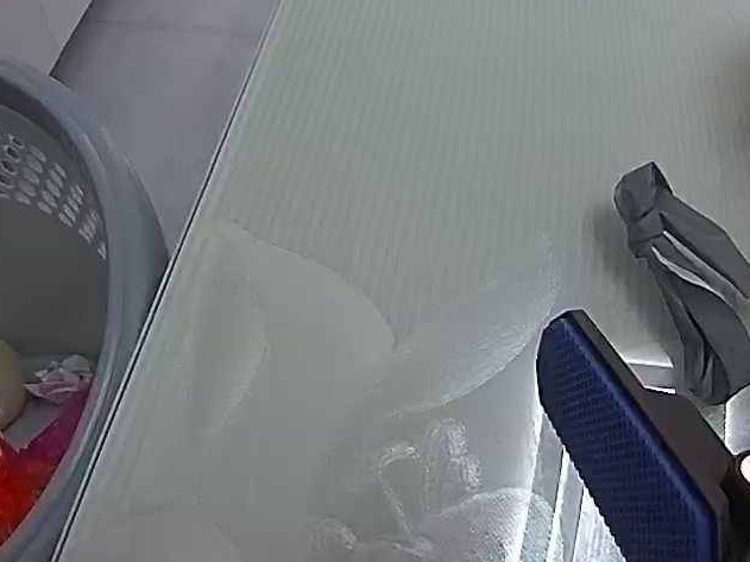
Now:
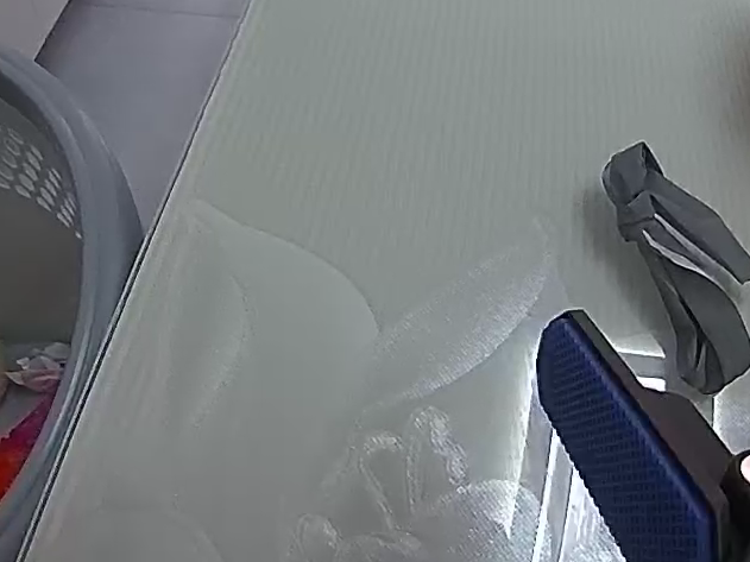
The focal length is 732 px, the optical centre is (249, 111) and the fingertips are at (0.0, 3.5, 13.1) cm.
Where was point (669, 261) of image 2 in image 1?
[677, 277]
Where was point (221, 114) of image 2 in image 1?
[243, 135]
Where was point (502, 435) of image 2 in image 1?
[515, 444]
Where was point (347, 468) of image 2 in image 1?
[365, 476]
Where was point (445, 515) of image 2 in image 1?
[459, 520]
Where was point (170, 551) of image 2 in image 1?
[194, 557]
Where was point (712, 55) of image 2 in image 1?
[719, 72]
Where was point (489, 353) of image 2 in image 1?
[502, 367]
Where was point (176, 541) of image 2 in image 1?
[200, 547]
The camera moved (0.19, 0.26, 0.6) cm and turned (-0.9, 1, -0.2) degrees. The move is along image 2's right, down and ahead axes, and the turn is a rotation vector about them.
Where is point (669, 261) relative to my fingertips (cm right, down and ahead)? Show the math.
Same point in image 1: (677, 277)
Lens distortion: too large to triangulate
Estimated depth ≈ 15.5 cm
Right of the camera ≈ 10.3 cm
Down from the camera ≈ 3.7 cm
From the fingertips = (right, down, depth) - fingertips = (10.3, 3.7, 15.5) - (0.0, 3.5, 13.1) = (10.3, 0.2, 2.4) cm
Between the fingers? no
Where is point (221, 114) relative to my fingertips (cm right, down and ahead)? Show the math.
Same point in image 1: (243, 135)
Lens distortion: small
Without the rotation = (243, 135) rotated by (0.9, -1, 0.2) degrees = (230, 123)
Shift in x = 230 - 221 = 9 px, too small to triangulate
Estimated depth ≈ 21.6 cm
Right of the camera = (x - centre x) · depth / focal length = (221 - 249) · 21.6 / 732 = -0.8 cm
Down from the camera = (y - centre y) · depth / focal length = (114 - 111) · 21.6 / 732 = 0.1 cm
From the fingertips = (right, down, depth) - fingertips = (-0.8, 0.1, 21.6) - (0.0, 3.5, 13.1) = (-0.8, -3.4, 8.5) cm
Between the fingers? no
